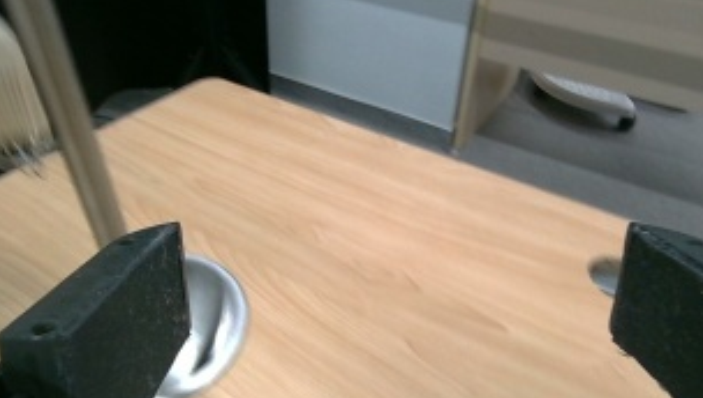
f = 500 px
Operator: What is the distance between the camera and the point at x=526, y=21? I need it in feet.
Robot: It's roughly 4.4ft from the lens.
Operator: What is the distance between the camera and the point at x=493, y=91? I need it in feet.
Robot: It's roughly 5.7ft from the lens.
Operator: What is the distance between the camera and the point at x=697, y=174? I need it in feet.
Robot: It's roughly 5.1ft from the lens.
